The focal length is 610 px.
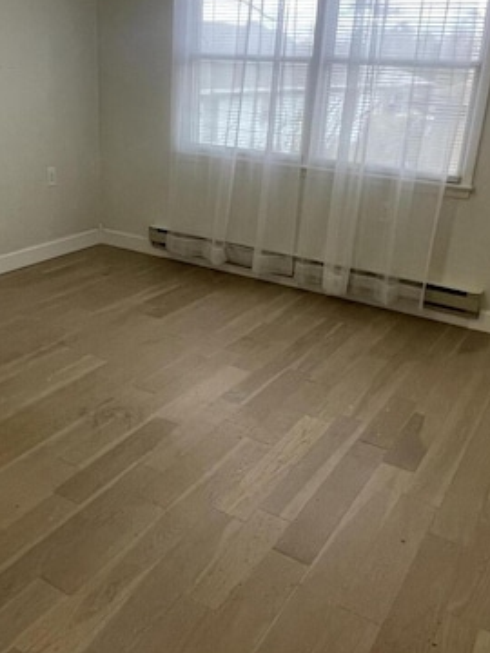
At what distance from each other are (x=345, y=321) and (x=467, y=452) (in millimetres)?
1258

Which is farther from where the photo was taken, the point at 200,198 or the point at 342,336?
the point at 200,198

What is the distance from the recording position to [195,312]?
359cm

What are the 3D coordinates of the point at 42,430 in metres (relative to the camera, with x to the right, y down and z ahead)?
(-0.81, 0.41, 2.38)

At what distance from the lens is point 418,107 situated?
336 centimetres

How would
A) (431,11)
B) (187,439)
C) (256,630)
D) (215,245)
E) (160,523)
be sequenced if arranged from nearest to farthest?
(256,630) < (160,523) < (187,439) < (431,11) < (215,245)

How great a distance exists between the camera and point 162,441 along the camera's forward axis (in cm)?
238

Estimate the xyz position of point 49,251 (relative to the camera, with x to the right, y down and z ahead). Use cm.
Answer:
(-145, -55, 437)

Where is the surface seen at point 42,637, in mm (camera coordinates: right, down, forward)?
(-526, 796, 1550)

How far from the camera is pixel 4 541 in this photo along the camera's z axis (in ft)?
5.99

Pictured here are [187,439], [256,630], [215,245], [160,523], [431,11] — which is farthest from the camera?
[215,245]

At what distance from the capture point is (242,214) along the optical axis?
409 centimetres

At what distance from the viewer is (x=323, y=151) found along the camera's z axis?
3.68 m

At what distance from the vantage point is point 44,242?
434 centimetres

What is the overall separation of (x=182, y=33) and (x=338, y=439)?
2.81 metres

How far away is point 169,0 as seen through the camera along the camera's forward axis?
399 centimetres

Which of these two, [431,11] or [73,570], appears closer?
[73,570]

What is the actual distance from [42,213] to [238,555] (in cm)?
317

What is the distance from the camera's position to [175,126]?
411cm

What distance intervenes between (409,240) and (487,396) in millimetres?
1056

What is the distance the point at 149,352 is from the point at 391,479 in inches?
53.2

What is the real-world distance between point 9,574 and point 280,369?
163cm

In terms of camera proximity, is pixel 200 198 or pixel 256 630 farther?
pixel 200 198
